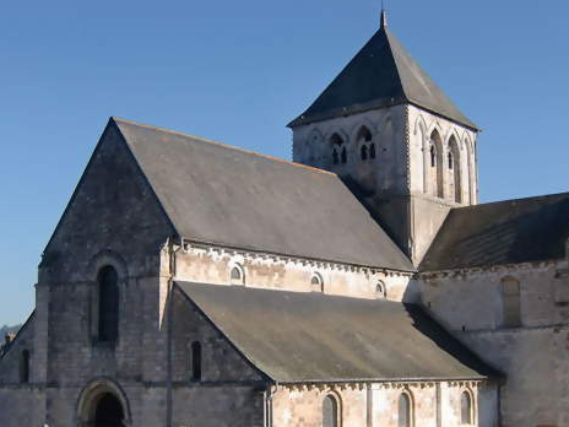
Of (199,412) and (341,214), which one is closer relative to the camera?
(199,412)

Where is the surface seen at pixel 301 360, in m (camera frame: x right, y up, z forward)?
(0.48, -4.28, 27.60)

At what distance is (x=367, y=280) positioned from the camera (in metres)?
36.0

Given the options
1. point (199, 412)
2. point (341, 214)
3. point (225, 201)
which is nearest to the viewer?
point (199, 412)

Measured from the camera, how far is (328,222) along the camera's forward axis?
36.5 metres

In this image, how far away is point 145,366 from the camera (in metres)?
28.6

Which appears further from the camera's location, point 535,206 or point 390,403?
point 535,206

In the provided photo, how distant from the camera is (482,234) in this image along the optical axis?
39.4m

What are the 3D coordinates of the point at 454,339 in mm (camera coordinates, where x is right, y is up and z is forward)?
(6750, -4994, 37505)

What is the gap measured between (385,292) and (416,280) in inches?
95.2

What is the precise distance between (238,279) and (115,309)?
4.03 metres

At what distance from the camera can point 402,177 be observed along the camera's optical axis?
41.0 meters

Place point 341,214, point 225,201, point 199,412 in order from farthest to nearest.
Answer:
point 341,214
point 225,201
point 199,412

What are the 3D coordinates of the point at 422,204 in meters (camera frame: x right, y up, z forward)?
(5.97, 0.40, 41.03)

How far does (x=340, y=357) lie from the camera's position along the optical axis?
96.1ft

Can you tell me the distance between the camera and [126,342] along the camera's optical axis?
29.4 m

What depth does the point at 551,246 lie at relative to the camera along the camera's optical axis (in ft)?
118

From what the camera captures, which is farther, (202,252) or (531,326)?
(531,326)

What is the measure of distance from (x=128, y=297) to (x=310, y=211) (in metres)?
9.28

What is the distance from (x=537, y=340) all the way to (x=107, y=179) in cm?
1698

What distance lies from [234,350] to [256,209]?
7998mm

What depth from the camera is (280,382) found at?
82.9 feet

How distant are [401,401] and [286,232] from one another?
23.4 feet
